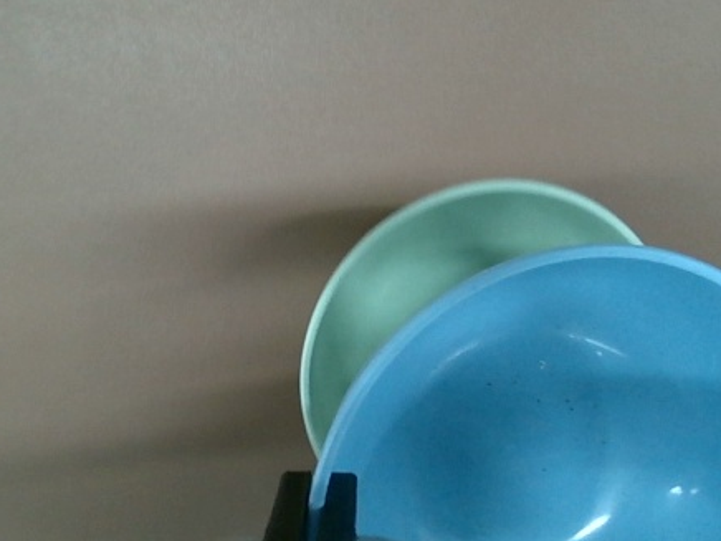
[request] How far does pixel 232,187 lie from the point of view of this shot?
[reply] Its depth is about 24.8 cm.
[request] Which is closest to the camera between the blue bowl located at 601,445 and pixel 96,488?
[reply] The blue bowl located at 601,445 is closest.
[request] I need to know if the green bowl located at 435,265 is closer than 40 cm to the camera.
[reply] Yes.
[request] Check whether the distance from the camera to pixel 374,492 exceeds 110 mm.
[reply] Yes.
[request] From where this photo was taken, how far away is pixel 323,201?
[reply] 25.4 cm, roughly.
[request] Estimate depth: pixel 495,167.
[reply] 26.0 cm.
